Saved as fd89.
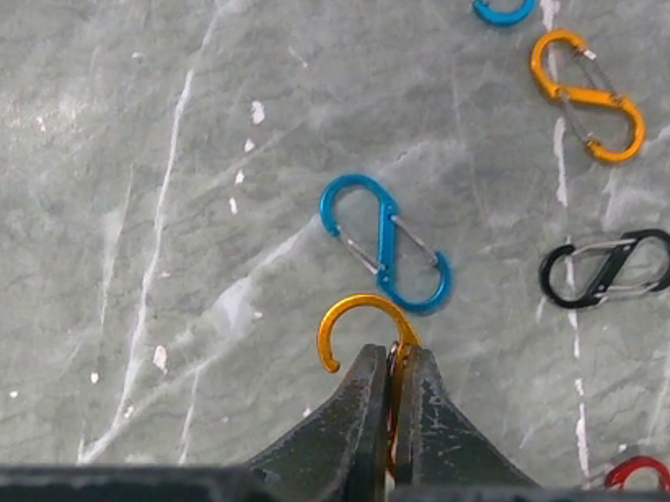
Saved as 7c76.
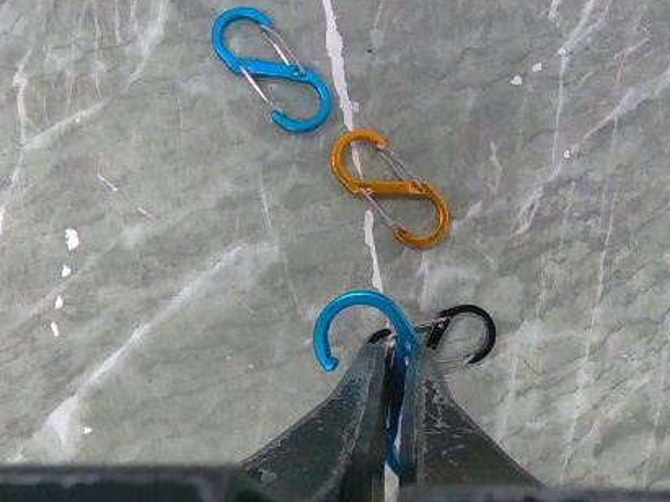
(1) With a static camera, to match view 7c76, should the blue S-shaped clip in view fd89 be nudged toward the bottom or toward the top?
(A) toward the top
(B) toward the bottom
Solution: A
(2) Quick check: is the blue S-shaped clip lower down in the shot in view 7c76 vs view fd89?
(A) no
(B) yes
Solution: A
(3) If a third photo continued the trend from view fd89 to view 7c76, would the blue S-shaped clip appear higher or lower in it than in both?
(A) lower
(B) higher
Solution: B
